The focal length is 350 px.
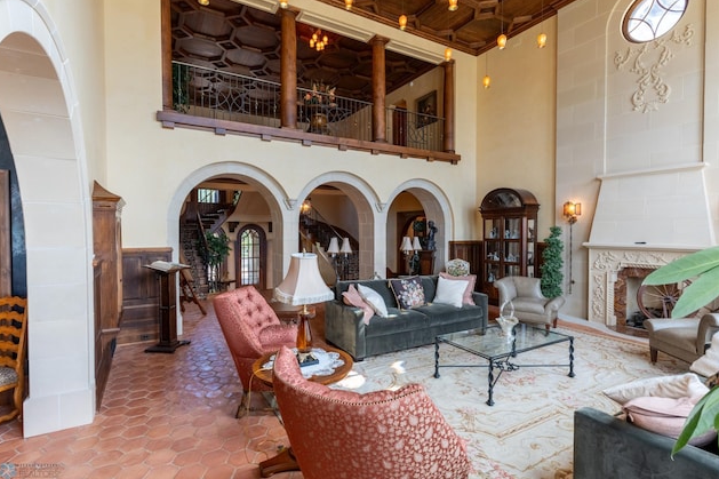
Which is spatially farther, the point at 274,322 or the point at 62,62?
the point at 274,322

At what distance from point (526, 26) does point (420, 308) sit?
613cm

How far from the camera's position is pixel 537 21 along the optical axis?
6.91m

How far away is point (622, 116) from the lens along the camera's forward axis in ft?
18.8

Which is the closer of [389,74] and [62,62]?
[62,62]

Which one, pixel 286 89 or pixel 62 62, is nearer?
pixel 62 62

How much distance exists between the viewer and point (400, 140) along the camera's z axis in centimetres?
973

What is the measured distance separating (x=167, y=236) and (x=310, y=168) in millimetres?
2579

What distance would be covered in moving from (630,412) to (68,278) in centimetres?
385

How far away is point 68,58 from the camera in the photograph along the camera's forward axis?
8.51ft

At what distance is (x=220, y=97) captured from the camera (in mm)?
9869

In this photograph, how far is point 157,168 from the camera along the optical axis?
5.24 meters

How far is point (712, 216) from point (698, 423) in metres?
5.85

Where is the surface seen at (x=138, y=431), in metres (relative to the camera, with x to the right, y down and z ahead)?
(-1.76, 1.53, 2.83)

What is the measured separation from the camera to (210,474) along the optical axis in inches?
92.2

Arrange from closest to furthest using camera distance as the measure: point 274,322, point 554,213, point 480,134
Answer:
point 274,322 < point 554,213 < point 480,134

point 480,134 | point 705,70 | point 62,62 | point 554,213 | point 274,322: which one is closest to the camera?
point 62,62

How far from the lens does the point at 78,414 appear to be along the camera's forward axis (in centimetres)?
290

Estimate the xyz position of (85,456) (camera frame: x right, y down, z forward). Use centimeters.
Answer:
(-195, 155, 252)

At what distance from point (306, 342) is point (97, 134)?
3.67 meters

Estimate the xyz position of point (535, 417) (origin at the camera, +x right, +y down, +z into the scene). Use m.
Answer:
(1.52, 1.54, 3.07)

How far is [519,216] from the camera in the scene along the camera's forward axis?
6785 mm

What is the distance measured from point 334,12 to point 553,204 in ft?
17.9
